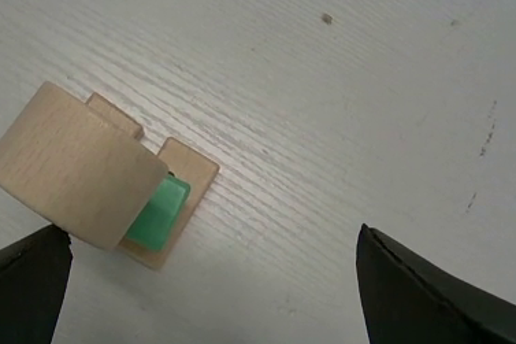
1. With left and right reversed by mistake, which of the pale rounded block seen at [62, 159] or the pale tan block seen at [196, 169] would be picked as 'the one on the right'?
the pale rounded block
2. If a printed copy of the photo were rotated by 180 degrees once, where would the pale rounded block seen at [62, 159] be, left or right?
right
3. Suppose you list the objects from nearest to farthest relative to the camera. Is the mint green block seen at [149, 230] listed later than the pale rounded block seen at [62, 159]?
yes
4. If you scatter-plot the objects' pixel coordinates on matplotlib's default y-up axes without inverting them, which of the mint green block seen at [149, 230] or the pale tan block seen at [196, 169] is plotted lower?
the pale tan block
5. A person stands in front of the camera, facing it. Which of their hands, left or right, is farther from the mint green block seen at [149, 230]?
left
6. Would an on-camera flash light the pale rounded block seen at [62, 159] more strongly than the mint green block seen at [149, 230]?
yes
